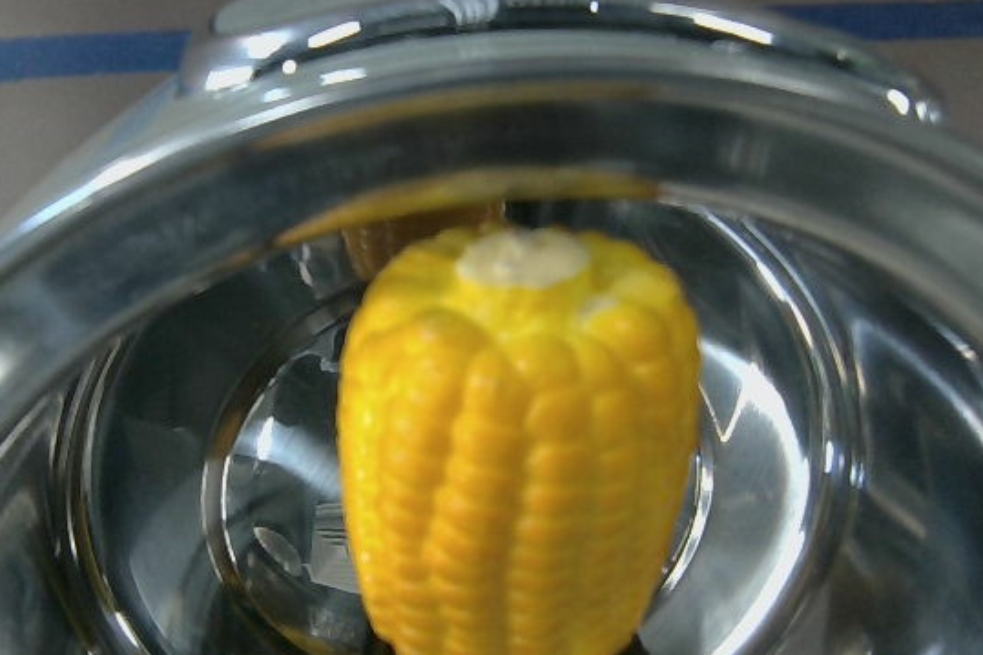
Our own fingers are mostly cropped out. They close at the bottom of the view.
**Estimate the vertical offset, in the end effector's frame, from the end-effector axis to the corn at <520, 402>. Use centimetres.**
5.6 up

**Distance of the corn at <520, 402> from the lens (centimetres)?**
9.9

